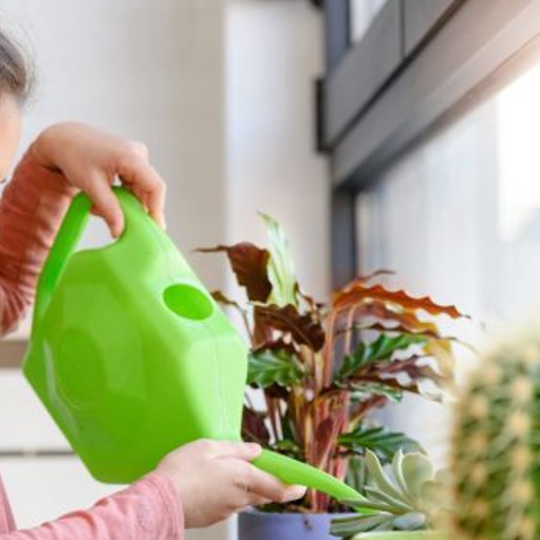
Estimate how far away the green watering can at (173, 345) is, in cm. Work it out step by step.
Opposite edges: (116, 187), (353, 502)
True span ≈ 29.6 cm
Span in the image = √((353 − 116)² + (502 − 187)²) = 394 px
Focal length ≈ 1340 px
Distance = focal length × true span / span in the image = 1340 × 29.6 / 394 = 100.7 cm
